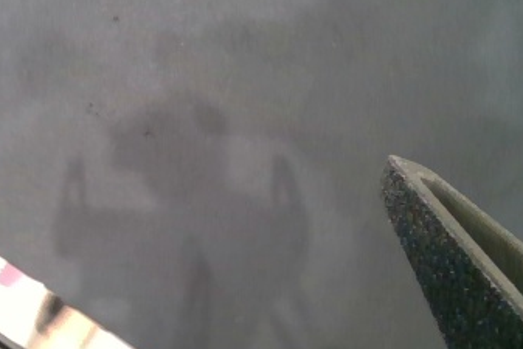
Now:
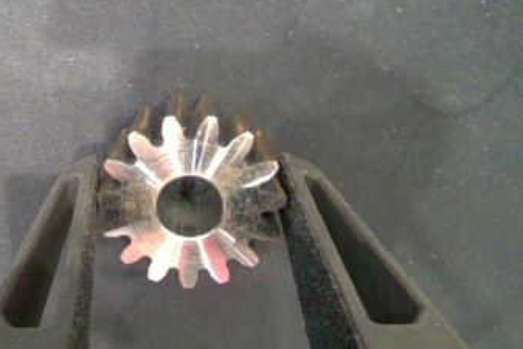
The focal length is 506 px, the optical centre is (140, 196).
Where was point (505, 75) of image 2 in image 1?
out of view
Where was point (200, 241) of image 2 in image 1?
out of view
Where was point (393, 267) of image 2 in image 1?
on the gripper
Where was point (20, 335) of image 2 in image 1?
on the gripper
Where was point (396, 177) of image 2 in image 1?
out of view
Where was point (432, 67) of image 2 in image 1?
out of view
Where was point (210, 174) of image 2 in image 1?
out of view
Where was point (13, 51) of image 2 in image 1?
out of view
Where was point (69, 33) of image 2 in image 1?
out of view
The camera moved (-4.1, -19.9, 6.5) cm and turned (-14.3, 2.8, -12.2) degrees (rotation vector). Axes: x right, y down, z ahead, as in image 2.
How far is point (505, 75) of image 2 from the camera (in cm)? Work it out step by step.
Same point in image 1: out of view, so can't triangulate
Depth by eye: about 11.7 cm
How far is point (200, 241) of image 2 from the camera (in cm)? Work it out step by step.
Same point in image 1: out of view, so can't triangulate
Depth by eye: about 11.5 cm
